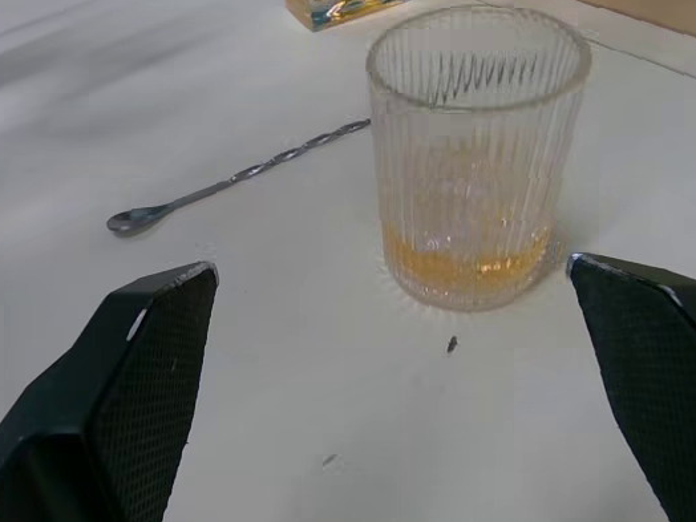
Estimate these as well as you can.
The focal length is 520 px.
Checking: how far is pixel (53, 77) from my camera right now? About 14.8in.
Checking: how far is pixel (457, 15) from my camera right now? About 7.2in.
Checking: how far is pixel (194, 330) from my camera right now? About 3.5in.
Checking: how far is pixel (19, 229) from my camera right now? About 10.6in.
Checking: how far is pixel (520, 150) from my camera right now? About 6.0in.
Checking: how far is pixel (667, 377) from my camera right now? About 2.9in.
